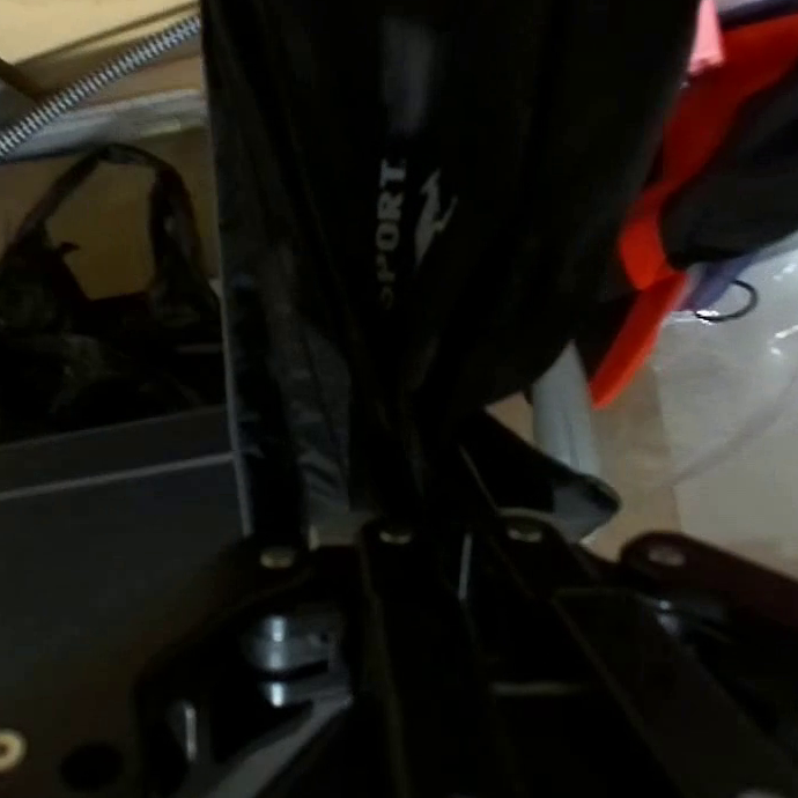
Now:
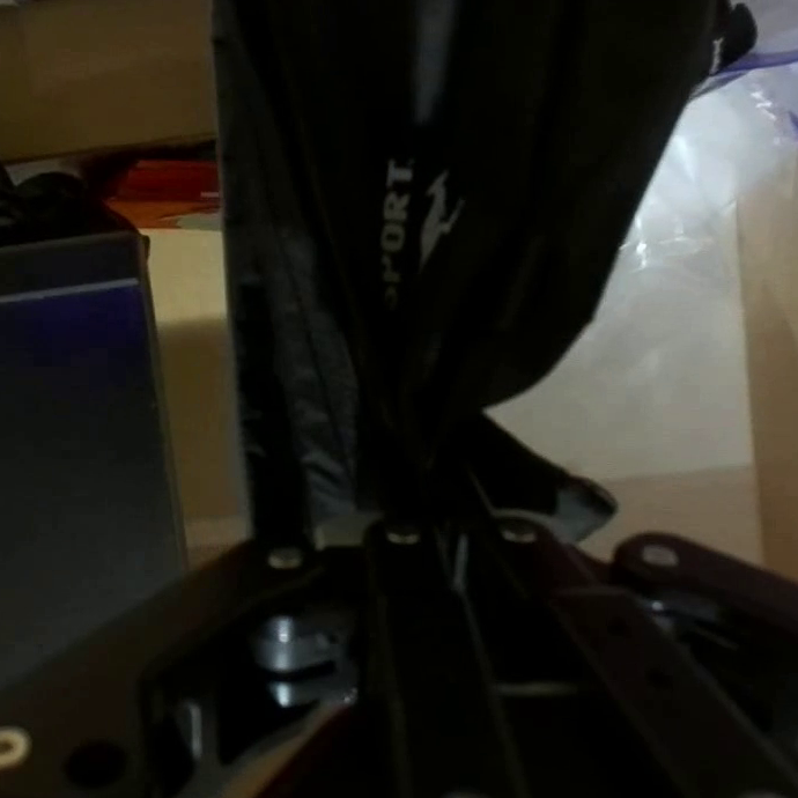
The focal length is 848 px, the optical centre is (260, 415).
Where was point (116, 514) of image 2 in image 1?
hidden
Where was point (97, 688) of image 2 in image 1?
on the gripper
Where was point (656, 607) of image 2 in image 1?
on the gripper
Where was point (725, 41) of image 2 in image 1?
out of view
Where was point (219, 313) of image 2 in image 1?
hidden
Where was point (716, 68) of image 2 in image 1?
out of view
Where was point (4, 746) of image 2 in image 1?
on the gripper
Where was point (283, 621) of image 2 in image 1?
on the gripper
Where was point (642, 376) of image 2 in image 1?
out of view
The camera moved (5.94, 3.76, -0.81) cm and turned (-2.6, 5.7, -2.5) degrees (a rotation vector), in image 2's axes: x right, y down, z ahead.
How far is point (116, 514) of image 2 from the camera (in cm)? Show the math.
In image 1: hidden, so can't triangulate
Depth ~ 29.0 cm
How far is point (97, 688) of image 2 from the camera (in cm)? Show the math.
In image 1: it moves with the camera, so can't triangulate
Depth ~ 9.3 cm
